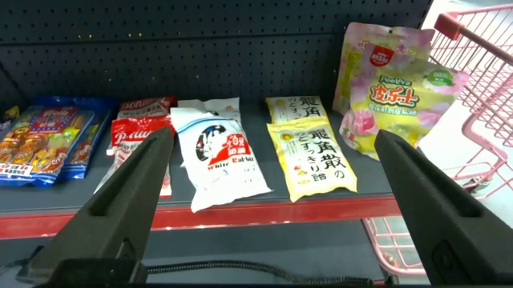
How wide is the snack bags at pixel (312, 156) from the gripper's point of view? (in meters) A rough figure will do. 0.12 m
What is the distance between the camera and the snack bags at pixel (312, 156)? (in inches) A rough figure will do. 19 in
